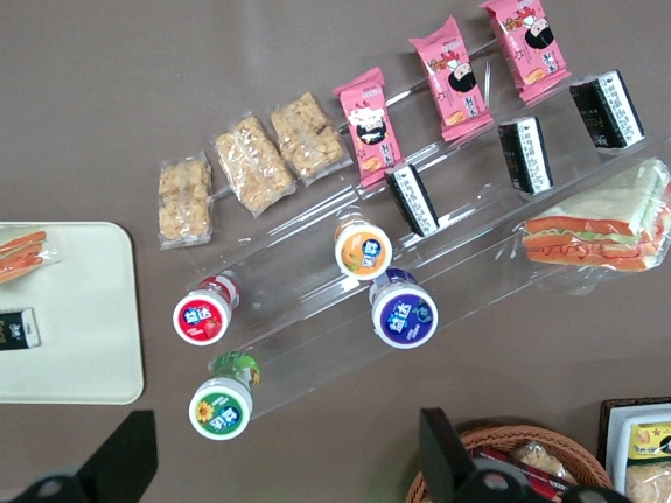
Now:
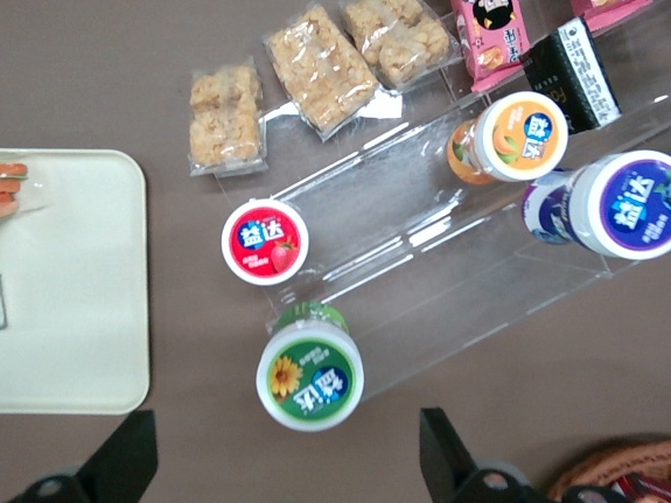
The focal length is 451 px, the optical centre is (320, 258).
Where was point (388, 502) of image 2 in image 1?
[316, 462]
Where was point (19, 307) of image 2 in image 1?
[48, 331]
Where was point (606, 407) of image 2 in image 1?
[474, 399]
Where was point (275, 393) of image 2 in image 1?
[199, 420]
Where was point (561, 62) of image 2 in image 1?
[398, 193]
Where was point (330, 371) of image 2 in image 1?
[229, 409]
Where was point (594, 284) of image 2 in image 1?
[466, 312]
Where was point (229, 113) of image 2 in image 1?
[186, 202]
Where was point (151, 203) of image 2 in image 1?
[136, 257]
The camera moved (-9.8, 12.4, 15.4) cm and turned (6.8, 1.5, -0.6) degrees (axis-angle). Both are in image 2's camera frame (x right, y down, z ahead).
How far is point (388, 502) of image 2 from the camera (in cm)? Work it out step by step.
Same point in image 1: (316, 462)
Lens distortion: small
Corrected for the turn = (316, 462) rotated by (-6.8, -1.5, 0.6) degrees = (301, 531)
Disparity in x = 301 − 388 = -87 px
Pixels from centre = 301 − 320 = -19 px
Depth = (focal length × move right − pixels from centre × move ahead) ÷ disparity = (451 × (-9.8) − (-19) × 15.4) ÷ (-87) = (-4419.8 − (-292.6)) ÷ (-87) = -4127.2 ÷ (-87) = 47.4 cm
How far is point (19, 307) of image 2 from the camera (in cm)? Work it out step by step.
Same point in image 1: (48, 331)
Lens distortion: small
Corrected for the turn = (48, 331) rotated by (-6.8, -1.5, 0.6) degrees = (23, 386)
Disparity in y = 386 − 307 = 79 px
Pixels from centre = 386 − 258 = 128 px
Depth = (focal length × move down − pixels from centre × move ahead) ÷ disparity = (451 × 12.4 − 128 × 15.4) ÷ 79 = (5592.4 − 1971.2) ÷ 79 = 3621.2 ÷ 79 = 45.8 cm
